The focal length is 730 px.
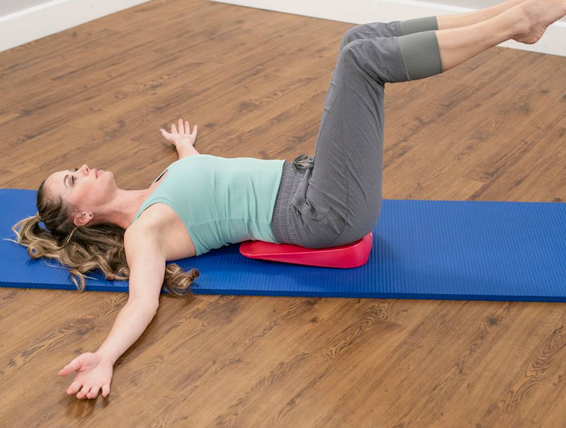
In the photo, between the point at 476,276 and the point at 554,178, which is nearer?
the point at 476,276

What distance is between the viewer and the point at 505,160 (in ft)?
10.1

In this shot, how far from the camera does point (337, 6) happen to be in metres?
4.67

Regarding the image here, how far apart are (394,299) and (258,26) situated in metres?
2.84

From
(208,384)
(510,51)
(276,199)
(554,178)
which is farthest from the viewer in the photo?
(510,51)

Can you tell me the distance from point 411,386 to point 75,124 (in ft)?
7.11

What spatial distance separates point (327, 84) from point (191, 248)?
172 cm

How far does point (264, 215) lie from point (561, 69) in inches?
94.8

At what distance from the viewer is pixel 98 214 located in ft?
7.67

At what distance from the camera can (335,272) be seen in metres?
2.35

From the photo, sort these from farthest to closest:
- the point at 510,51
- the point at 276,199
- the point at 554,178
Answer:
the point at 510,51 → the point at 554,178 → the point at 276,199

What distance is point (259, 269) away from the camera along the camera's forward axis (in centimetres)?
237

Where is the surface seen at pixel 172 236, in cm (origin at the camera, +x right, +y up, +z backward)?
(-35, -7, -228)

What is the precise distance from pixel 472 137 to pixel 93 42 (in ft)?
7.87

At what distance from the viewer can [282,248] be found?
92.8 inches

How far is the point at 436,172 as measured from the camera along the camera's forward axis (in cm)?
297

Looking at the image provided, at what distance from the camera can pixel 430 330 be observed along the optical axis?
2.13 metres

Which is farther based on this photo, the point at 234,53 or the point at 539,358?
the point at 234,53

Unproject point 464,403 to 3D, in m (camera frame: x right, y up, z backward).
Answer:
(0.46, -0.48, -1.86)

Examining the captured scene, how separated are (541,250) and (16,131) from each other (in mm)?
2329

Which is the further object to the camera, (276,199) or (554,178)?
(554,178)

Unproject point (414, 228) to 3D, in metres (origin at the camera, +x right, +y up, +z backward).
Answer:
(0.46, -0.05, -2.56)

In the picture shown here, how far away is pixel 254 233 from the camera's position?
233cm
